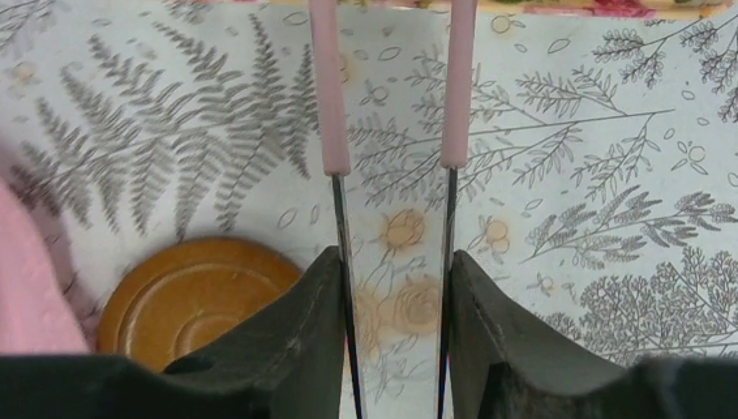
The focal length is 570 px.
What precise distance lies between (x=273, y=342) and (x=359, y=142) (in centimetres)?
18.5

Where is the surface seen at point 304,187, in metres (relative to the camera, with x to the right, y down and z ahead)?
(-0.030, -0.011, 0.266)

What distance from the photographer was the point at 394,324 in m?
0.275

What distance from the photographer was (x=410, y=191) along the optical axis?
0.267 m

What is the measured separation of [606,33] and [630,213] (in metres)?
0.087

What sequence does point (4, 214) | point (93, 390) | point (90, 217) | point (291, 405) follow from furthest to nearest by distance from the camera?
point (90, 217) → point (4, 214) → point (291, 405) → point (93, 390)

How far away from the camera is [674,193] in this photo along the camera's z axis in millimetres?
268

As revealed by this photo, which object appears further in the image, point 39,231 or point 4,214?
point 39,231

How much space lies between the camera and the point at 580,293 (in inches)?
10.80

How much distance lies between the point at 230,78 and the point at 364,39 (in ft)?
0.210

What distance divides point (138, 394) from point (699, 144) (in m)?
0.292

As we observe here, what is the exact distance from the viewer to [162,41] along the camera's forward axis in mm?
257

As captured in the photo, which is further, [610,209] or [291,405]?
[610,209]

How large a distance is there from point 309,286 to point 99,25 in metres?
0.204

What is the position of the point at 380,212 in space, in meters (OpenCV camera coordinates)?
(0.006, 0.001, 0.268)

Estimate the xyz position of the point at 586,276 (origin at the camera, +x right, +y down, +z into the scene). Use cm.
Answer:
(10.7, 3.3, 27.3)

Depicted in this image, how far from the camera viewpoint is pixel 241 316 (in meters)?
0.268

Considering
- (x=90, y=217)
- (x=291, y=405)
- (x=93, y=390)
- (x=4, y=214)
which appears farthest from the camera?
(x=90, y=217)

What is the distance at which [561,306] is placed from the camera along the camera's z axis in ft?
0.903

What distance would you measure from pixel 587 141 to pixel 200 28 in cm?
18.8

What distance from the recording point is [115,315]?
263mm

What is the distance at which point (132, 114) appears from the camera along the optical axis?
261 millimetres

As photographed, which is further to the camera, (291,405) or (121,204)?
(121,204)
